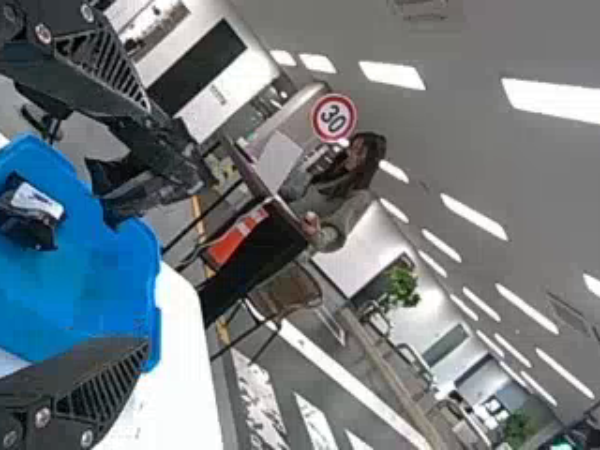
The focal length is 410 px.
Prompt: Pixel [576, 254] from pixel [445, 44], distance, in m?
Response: about 2.262 m

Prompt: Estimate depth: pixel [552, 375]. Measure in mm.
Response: about 6387 mm

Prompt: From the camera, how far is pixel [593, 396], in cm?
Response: about 574.9 cm

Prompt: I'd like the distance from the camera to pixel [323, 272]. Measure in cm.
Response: about 742.5 cm

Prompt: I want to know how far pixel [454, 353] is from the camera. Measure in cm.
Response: about 725.9 cm

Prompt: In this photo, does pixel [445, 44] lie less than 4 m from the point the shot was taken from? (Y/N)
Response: Y

